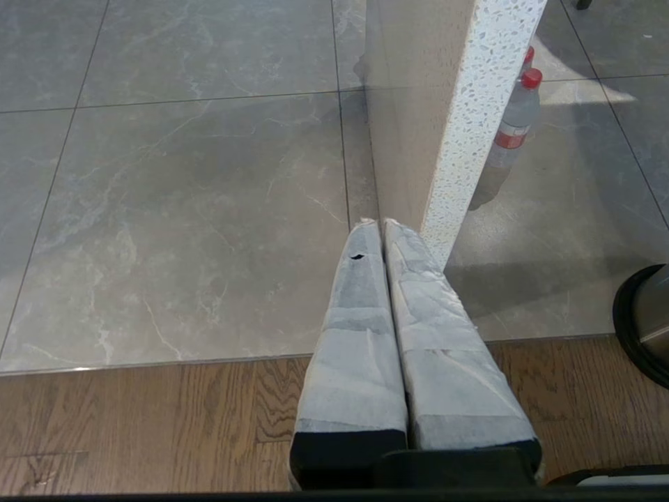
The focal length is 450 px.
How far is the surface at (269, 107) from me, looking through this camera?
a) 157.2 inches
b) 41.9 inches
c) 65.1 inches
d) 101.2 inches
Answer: b) 41.9 inches
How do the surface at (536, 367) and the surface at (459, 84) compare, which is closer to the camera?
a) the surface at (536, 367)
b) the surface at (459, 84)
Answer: b) the surface at (459, 84)
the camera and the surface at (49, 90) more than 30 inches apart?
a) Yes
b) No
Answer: a) Yes
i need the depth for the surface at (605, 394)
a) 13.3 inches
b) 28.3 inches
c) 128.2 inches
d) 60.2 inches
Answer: b) 28.3 inches
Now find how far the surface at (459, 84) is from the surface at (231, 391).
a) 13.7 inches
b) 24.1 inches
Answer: b) 24.1 inches
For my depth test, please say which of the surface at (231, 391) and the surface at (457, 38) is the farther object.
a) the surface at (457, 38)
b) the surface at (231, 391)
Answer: b) the surface at (231, 391)
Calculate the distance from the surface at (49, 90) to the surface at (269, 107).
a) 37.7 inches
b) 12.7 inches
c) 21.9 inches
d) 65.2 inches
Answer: c) 21.9 inches
